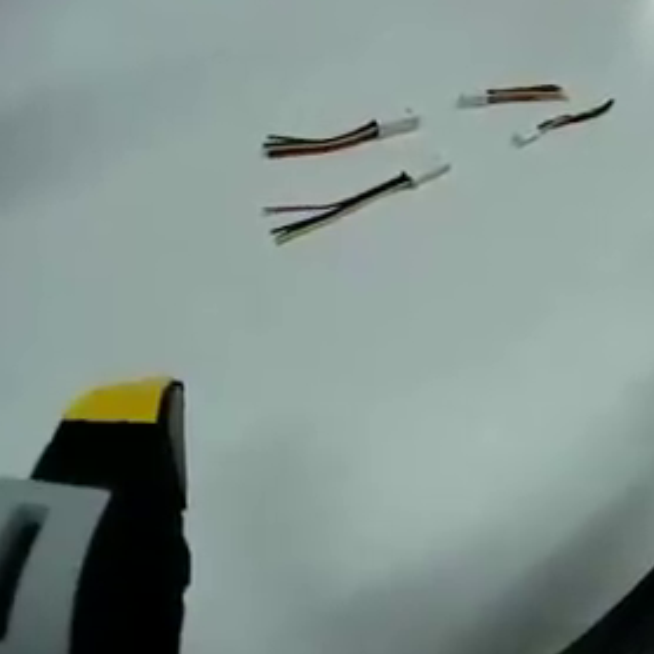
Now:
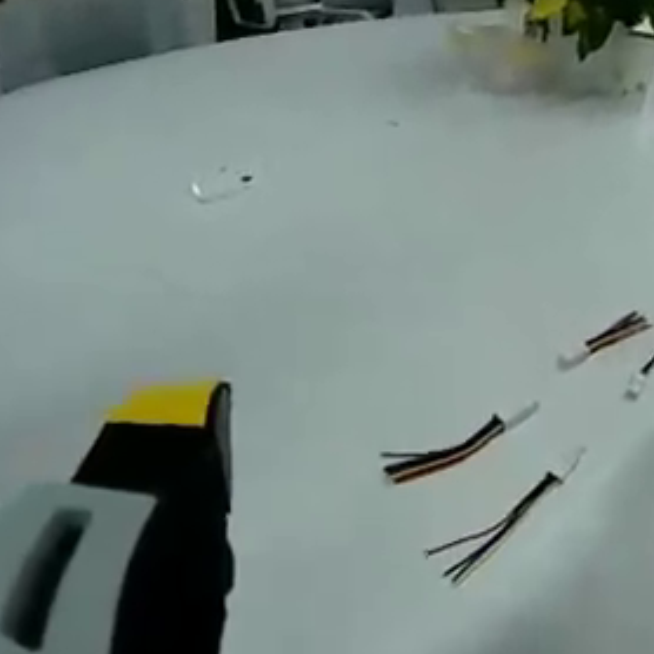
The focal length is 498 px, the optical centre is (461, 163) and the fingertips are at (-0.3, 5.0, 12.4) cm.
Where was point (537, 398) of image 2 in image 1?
[418, 115]
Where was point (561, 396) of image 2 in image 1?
[449, 126]
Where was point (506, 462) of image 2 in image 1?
[370, 160]
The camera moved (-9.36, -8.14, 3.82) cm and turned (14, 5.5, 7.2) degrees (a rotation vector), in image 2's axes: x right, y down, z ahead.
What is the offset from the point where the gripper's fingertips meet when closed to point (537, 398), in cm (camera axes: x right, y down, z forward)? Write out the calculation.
In image 1: (418, 115)
Lens distortion: significant, but it mostly cancels in the depth
Corrected for the turn = (418, 115) rotated by (-14, -5.5, -7.2) degrees = (371, 246)
Shift in x = 371 - 537 = -166 px
Pixels from centre = 371 - 461 = -90 px
Depth = (focal length * move right - pixels from centre * move ahead) / shift = (498 * (-9.36) - (-90) * 3.82) / (-166) = (-4661.28 - (-343.8)) / (-166) = -4317.48 / (-166) = 26.0 cm
Right of the camera ~ 4.4 cm
Down from the camera ~ 13.5 cm
Offset = (right, down, depth) - fingertips = (4.4, 13.5, 26.0) - (-0.3, 5.0, 12.4) = (4.7, 8.5, 13.6) cm
If I closed now, would that point be between the fingertips? no
